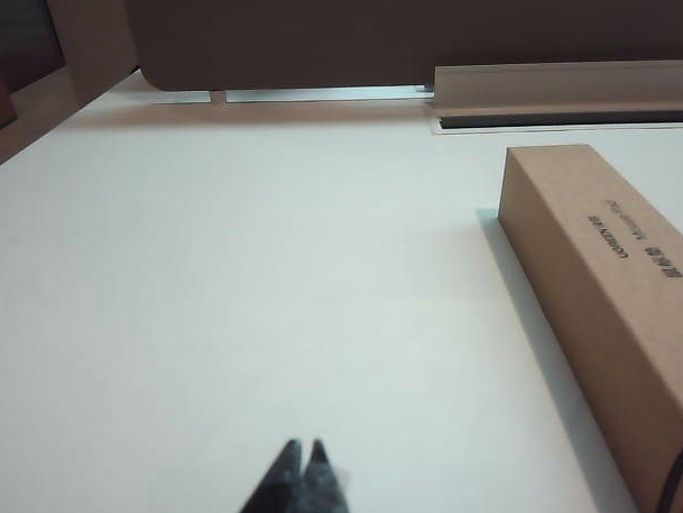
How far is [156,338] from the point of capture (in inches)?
13.22

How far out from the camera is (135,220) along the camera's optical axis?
47.7 cm

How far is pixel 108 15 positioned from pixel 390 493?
262.0 cm

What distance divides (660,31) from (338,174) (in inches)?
20.25

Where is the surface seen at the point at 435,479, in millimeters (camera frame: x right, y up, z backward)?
(45, -106, -241)

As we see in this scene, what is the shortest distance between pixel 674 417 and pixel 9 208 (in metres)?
0.562

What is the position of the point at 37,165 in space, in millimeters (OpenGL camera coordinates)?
(-350, 105, -600)

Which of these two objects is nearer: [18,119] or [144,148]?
[144,148]

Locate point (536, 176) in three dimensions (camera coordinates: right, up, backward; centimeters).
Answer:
(14.0, 5.7, -36.3)

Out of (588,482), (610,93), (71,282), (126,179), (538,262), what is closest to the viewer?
(588,482)

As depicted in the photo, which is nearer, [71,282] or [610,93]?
[71,282]

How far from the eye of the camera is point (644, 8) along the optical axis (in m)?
0.673

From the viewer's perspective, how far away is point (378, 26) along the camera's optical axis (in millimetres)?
710

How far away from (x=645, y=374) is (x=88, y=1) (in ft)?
8.839

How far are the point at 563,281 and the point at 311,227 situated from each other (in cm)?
22.2

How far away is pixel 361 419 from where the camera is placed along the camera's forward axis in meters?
0.272

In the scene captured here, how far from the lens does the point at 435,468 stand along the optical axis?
246 mm

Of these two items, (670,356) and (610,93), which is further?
(610,93)

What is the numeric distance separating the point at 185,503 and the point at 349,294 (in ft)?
0.565

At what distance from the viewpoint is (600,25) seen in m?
0.689

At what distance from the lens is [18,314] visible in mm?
364

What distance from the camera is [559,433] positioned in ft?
0.850

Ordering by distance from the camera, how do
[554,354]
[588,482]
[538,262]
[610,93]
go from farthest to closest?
[610,93] → [538,262] → [554,354] → [588,482]
